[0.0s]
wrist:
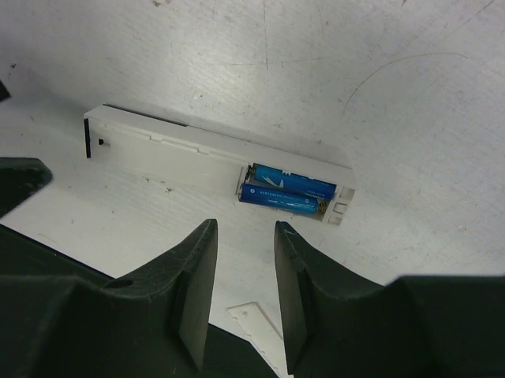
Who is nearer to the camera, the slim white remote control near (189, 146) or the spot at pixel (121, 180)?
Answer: slim white remote control near (189, 146)
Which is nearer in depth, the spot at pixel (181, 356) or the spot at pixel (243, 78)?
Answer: spot at pixel (181, 356)
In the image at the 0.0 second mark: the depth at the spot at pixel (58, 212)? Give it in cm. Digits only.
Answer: 23
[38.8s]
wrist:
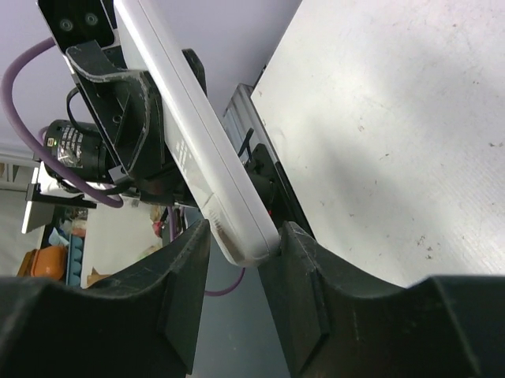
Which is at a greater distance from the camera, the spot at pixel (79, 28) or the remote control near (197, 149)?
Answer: spot at pixel (79, 28)
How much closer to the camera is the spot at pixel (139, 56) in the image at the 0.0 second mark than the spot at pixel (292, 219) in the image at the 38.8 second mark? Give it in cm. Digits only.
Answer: 28
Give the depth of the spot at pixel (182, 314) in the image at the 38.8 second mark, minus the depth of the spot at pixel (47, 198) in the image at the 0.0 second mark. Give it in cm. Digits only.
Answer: -14
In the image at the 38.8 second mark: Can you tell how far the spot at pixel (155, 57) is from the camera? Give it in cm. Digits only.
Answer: 13
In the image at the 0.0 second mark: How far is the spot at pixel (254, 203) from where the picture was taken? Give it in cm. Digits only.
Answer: 17
